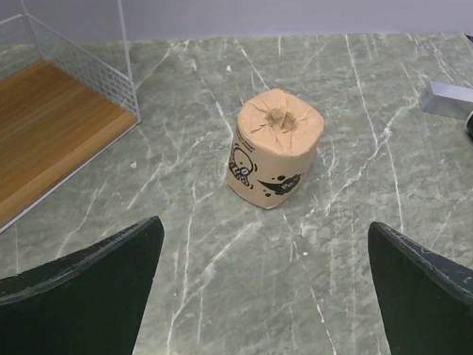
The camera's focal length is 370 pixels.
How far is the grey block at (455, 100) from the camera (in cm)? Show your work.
Physical span: about 5.6 cm
Edge pixels: (452, 117), (458, 85)
Apparent span = sqrt((458 - 452)^2 + (117 - 85)^2) = 33 px
Distance = focal length * physical span / apparent span = 370 * 5.6 / 33 = 62.8 cm
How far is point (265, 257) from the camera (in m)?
0.457
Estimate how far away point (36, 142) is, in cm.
47.4
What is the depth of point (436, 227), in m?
0.534
